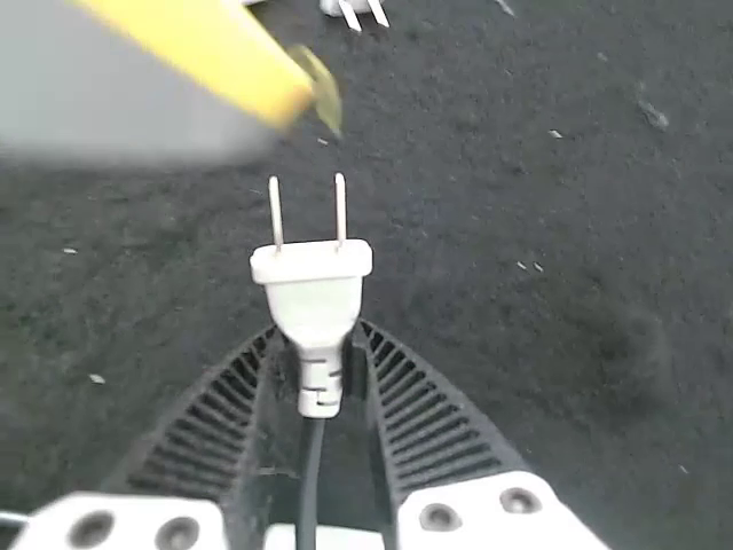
Query: the depth at the surface at (133,71)?
Options: 4 inches | 28 inches | 7 inches | 14 inches
Result: 7 inches
Query: Estimate the true distance between the white plug located at (312,276) and the surface at (572,29).
Options: 8 inches | 16 inches
Result: 8 inches
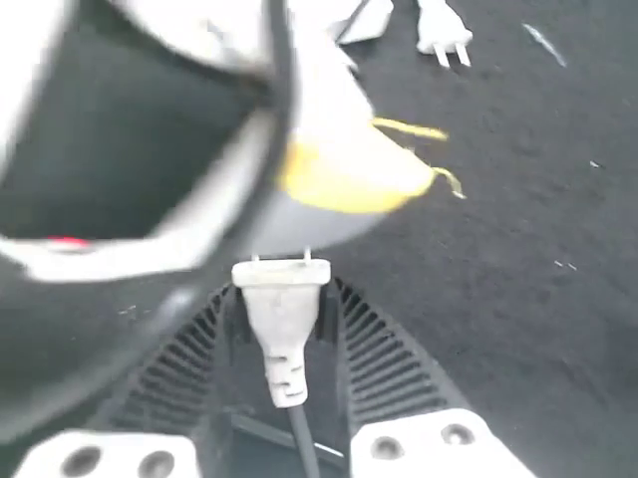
Query: the depth at the two-prong plug located at (280,312)?
Options: 13 inches | 21 inches | 8 inches | 5 inches
Result: 5 inches
Query: Estimate the true distance between the surface at (224,411) and the surface at (288,189).
Options: 2 inches | 3 inches | 1 inch | 5 inches
Result: 2 inches
